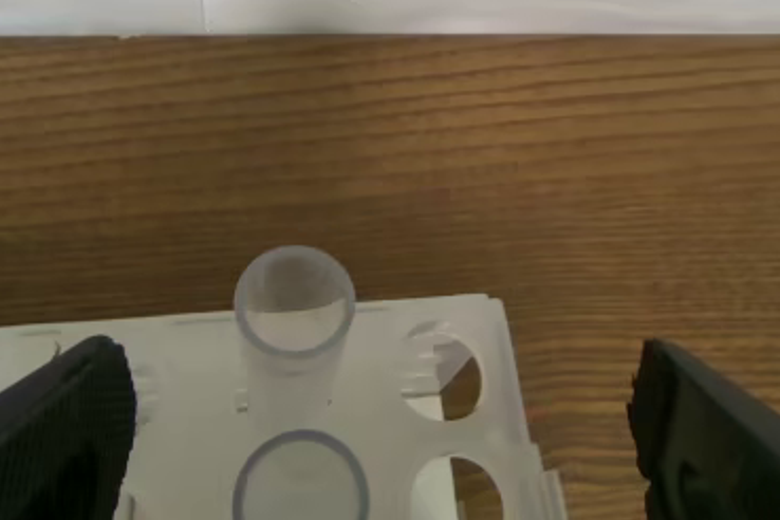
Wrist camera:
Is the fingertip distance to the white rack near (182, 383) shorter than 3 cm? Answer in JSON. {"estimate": false}
